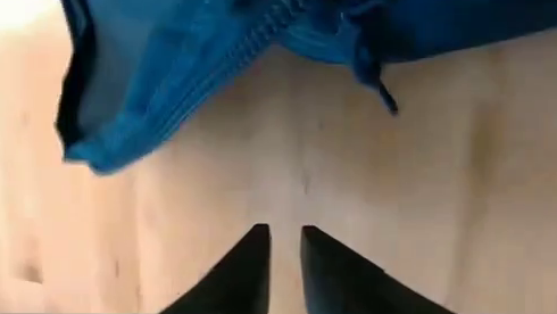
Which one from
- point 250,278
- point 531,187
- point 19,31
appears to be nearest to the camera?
point 250,278

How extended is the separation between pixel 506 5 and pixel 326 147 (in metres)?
0.093

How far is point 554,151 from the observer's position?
0.529ft

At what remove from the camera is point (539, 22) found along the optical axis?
15.4cm

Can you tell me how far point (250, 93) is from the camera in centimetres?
19.8

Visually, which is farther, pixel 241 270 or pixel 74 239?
pixel 74 239

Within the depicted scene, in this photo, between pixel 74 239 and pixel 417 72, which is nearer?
pixel 417 72

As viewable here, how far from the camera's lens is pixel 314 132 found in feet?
0.626

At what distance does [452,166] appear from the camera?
0.174m

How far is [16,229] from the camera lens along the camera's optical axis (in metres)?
0.263

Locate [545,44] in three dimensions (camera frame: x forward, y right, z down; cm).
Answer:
(15.7, 10.8, -4.5)

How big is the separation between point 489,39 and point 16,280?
13.63 inches

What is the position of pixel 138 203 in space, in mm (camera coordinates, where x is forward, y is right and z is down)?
(228, -90, 29)

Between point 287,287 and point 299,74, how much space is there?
0.117 m

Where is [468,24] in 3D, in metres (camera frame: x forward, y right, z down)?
(0.157, 0.077, -0.054)

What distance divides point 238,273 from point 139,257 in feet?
0.622

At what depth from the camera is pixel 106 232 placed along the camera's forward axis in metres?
0.239

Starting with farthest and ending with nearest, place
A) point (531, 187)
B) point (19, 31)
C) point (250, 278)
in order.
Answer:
point (19, 31)
point (531, 187)
point (250, 278)

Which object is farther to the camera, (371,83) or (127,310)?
(127,310)

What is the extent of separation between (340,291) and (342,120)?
12.3cm

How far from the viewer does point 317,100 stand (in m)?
0.188

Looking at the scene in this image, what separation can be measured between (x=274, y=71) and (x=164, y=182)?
9.5cm

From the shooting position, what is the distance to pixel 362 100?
18.2 cm
